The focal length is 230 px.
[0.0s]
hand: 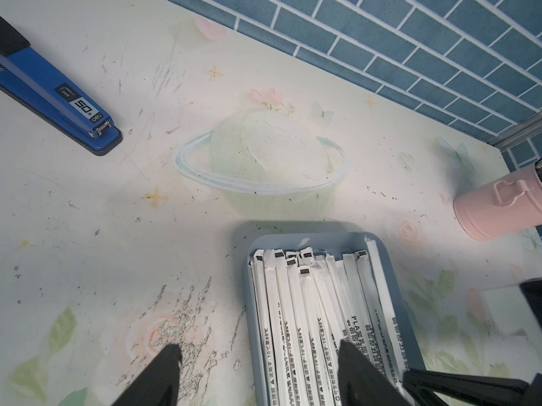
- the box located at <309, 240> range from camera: 27.0 cm
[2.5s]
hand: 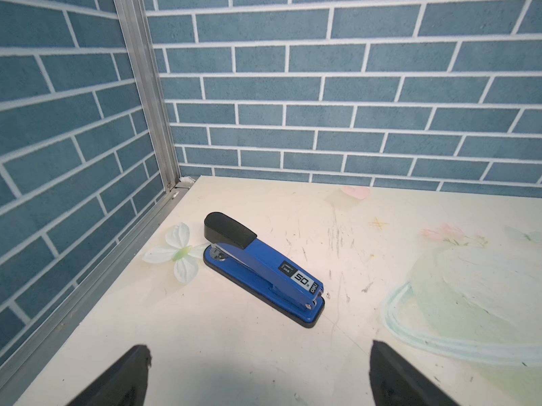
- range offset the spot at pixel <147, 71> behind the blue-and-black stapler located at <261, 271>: 17.9 cm
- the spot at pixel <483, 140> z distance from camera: 42.0 cm
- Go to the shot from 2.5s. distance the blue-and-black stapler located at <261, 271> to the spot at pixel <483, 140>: 45.2 cm
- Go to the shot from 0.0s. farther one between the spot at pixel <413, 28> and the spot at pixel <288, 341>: the spot at pixel <413, 28>
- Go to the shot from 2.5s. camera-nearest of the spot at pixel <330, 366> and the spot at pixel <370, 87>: the spot at pixel <330, 366>
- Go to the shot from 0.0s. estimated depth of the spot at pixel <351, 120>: 44.9 cm
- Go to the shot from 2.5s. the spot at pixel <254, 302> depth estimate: 23.7 cm
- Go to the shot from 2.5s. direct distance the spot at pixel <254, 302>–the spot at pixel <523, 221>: 42.8 cm
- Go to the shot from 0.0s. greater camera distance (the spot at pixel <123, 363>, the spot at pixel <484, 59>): the spot at pixel <484, 59>
